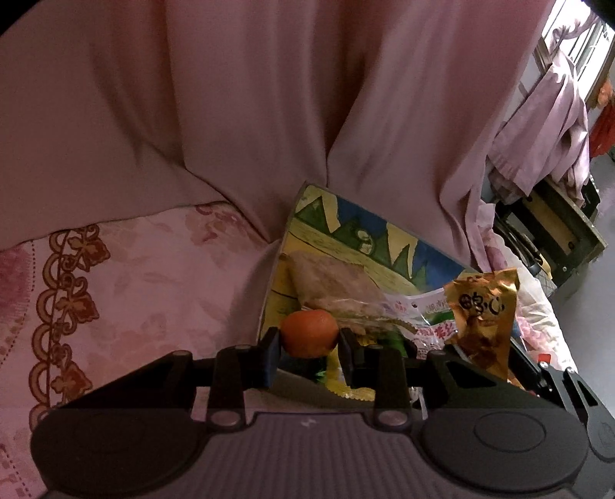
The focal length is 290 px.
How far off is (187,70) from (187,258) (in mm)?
166

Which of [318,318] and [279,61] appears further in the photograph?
[279,61]

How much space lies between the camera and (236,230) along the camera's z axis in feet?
0.830

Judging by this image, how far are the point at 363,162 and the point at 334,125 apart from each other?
0.269ft

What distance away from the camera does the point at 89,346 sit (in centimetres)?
12.0

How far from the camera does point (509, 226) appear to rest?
58.7 cm

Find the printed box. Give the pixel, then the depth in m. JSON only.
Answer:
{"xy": [348, 238], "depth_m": 0.342}

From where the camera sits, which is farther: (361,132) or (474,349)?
(361,132)

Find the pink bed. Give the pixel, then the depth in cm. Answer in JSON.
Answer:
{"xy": [127, 276], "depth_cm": 16.3}

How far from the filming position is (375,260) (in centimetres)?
34.1

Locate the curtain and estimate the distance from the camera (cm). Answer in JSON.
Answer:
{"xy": [269, 115], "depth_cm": 28.6}

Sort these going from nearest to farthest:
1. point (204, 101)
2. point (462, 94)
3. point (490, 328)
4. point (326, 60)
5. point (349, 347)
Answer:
1. point (349, 347)
2. point (490, 328)
3. point (204, 101)
4. point (326, 60)
5. point (462, 94)

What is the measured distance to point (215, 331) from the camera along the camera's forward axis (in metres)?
0.173

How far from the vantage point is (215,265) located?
0.209 metres

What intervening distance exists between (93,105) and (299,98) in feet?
0.749

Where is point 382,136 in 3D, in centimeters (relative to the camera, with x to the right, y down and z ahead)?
(10.8, -19.3, 38.0)

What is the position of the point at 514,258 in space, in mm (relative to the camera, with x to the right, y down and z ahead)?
(416, -18, 469)

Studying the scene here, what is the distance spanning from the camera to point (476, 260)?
0.458 meters

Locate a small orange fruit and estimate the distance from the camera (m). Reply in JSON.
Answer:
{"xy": [309, 333], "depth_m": 0.133}

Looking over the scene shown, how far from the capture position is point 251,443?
0.167 ft

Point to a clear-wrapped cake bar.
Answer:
(334, 286)

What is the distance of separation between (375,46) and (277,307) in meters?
0.294
